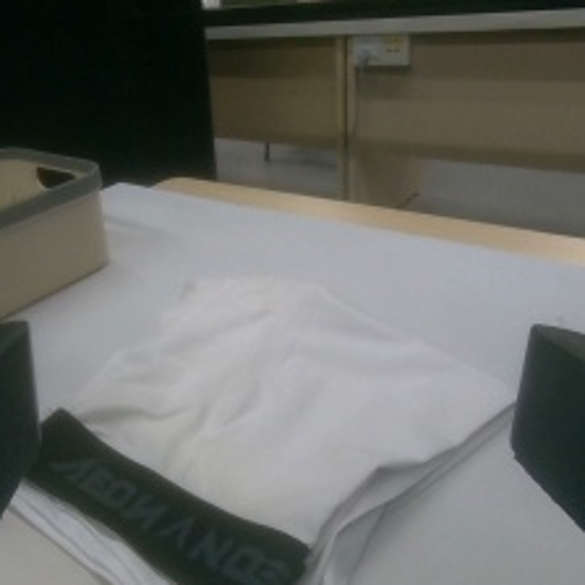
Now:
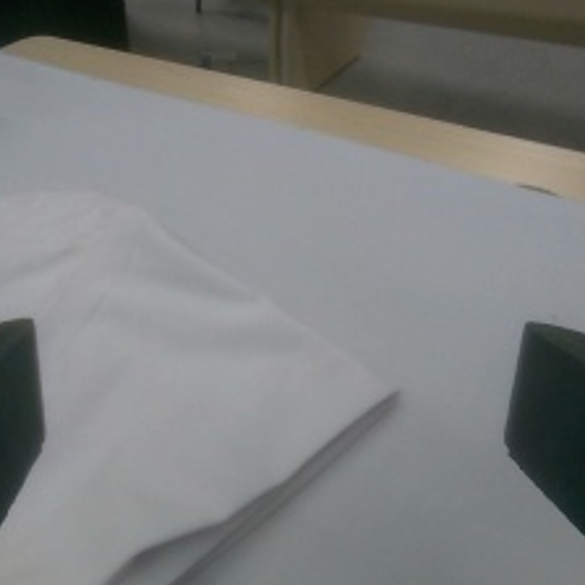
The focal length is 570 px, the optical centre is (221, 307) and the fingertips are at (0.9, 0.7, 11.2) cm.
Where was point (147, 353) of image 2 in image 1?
[338, 375]
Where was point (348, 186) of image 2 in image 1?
[458, 269]
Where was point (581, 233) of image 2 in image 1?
out of view
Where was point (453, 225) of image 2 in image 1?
[546, 294]
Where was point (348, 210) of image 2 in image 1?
[461, 284]
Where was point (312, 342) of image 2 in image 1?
[456, 366]
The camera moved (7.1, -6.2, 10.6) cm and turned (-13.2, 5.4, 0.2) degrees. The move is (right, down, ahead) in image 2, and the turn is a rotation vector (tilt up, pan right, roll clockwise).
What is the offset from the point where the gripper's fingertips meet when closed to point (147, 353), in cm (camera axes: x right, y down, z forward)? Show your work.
Match in image 1: (338, 375)
Lens distortion: small
Without the rotation = (338, 375) rotated by (13.2, -5.4, -0.2) degrees = (283, 243)
Shift in x = 283 - 147 = 136 px
Pixels from centre = 283 - 221 = 62 px
Depth = (focal length * move right - pixels from centre * move ahead) / shift = (570 * 7.1 - 62 * 10.6) / 136 = (4047 - 657.2) / 136 = 3389.8 / 136 = 24.9 cm
Right of the camera = (x - centre x) * depth / focal length = (147 - 221) * 24.9 / 570 = -3.2 cm
Down from the camera = (y - centre y) * depth / focal length = (353 - 307) * 24.9 / 570 = 2.0 cm
Offset = (right, down, depth) - fingertips = (-3.2, 2.0, 24.9) - (0.9, 0.7, 11.2) = (-4.1, 1.3, 13.7) cm
If I closed now, would that point be between the fingertips? no
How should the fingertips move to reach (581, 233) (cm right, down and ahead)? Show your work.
Match in image 1: out of view, so can't triangulate
Depth: about 30.0 cm
Right of the camera: about 19.1 cm
Down from the camera: about -3.9 cm
Offset = (right, down, depth) - fingertips = (19.1, -3.9, 30.0) - (0.9, 0.7, 11.2) = (18.2, -4.6, 18.8) cm
If I closed now, would that point be between the fingertips? no
